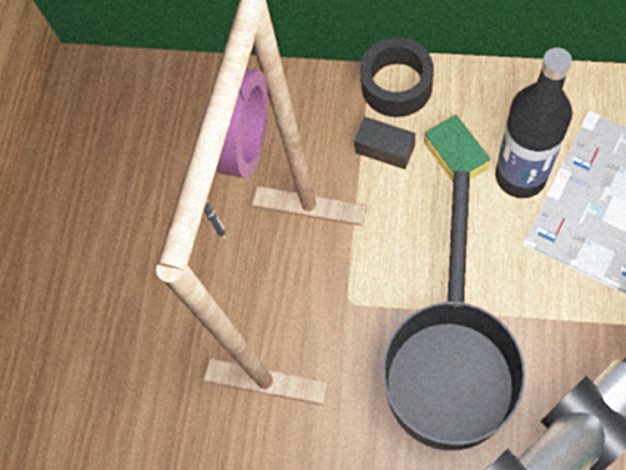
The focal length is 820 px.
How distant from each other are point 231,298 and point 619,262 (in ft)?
1.731

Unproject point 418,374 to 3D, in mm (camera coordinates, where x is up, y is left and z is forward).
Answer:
(-181, -137, 1068)

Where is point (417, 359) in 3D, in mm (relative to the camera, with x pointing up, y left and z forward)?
(-163, -136, 1075)

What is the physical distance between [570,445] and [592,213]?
1.453 feet

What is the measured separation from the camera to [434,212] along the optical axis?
1148mm

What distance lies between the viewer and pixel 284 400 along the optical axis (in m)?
1.079

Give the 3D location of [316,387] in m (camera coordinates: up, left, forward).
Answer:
(-0.196, -0.005, 1.068)

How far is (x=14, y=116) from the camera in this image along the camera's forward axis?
47.64 inches

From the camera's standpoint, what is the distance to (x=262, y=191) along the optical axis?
3.850ft

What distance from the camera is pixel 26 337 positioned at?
1.146 m

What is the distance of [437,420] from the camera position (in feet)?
3.430

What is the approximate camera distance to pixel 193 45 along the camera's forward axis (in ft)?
7.065

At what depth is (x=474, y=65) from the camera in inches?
48.22

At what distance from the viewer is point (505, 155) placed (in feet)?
3.486
